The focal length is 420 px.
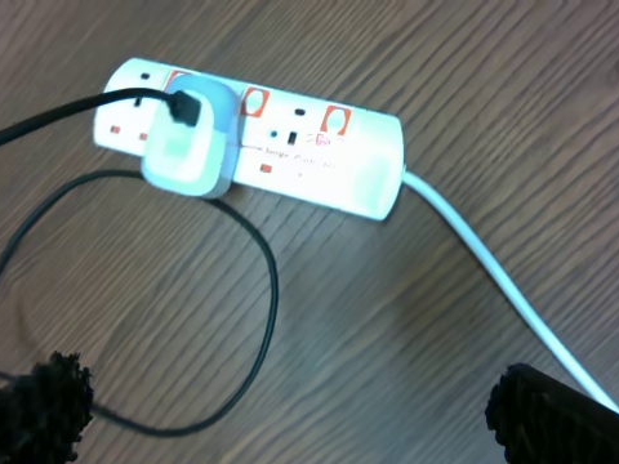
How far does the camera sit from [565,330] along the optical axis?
0.858 ft

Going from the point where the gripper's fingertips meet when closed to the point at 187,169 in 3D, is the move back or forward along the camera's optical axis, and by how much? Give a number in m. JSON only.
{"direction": "forward", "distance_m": 0.141}

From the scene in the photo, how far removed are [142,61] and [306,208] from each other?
0.493 feet

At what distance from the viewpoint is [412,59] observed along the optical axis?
0.910ft

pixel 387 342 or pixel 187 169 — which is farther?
pixel 387 342

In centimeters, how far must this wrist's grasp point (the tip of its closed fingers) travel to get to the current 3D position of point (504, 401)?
4.7

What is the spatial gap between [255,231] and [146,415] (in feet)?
0.507

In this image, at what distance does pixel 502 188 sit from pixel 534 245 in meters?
0.041

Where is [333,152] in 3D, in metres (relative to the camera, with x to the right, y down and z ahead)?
(0.014, -0.048, 0.256)

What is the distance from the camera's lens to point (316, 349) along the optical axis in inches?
11.07

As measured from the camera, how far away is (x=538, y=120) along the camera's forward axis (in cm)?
26.6

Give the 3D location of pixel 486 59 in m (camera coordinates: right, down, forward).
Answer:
(0.115, -0.111, 0.271)

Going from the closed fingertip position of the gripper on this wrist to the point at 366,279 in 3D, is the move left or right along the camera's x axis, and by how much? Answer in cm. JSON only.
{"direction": "right", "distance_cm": 4.0}

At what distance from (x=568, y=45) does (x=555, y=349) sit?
191 millimetres

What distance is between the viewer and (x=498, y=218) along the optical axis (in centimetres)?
26.8

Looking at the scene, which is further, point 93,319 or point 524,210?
point 93,319

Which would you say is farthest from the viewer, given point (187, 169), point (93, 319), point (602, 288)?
point (93, 319)

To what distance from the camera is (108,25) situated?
1.004ft

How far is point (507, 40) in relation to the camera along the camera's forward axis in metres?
0.270

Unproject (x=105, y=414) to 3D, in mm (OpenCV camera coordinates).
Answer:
(-149, 133, 299)

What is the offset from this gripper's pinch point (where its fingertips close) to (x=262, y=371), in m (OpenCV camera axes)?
(-0.030, 0.061, 0.191)

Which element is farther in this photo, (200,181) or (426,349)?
(426,349)

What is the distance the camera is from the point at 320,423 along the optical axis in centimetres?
28.0

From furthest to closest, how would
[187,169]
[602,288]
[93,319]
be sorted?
[93,319]
[602,288]
[187,169]

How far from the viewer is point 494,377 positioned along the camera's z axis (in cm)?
26.7

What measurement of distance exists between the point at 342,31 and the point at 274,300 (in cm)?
18.9

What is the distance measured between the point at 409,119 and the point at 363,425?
0.671 ft
